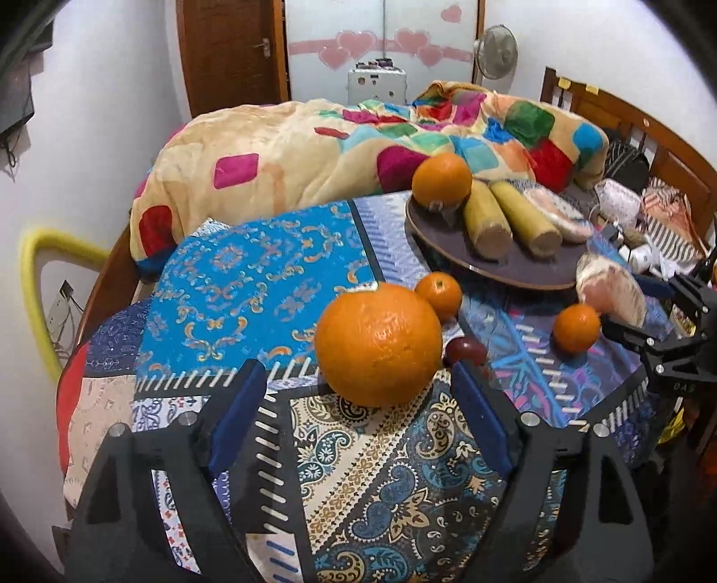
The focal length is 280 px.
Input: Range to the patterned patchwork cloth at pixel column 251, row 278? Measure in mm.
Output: 221 millimetres
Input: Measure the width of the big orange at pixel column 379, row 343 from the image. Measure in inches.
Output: 2.5 inches
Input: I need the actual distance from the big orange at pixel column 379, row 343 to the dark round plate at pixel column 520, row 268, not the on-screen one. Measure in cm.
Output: 16.3 centimetres
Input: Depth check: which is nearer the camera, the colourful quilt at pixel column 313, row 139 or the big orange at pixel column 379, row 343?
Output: The big orange
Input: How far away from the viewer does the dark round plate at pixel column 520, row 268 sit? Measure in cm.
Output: 20.7 centimetres
